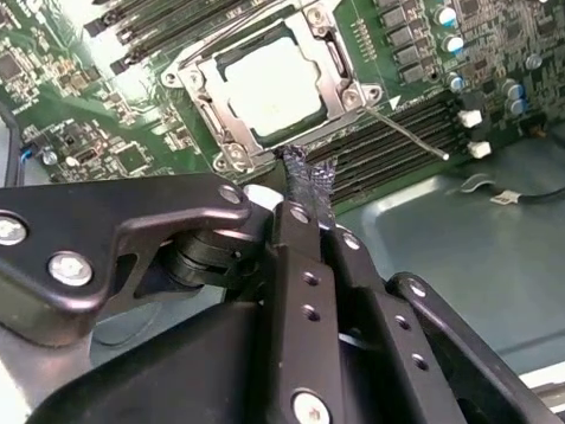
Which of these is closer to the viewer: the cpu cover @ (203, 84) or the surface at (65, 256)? surface at (65, 256)
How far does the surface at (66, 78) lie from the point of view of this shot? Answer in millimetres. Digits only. 245
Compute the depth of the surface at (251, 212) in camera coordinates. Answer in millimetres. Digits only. 121
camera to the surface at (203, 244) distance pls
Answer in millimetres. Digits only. 107
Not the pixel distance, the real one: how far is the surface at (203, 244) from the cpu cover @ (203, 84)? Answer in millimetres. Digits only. 157
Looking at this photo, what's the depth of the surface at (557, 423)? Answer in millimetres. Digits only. 91
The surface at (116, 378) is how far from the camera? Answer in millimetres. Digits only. 61
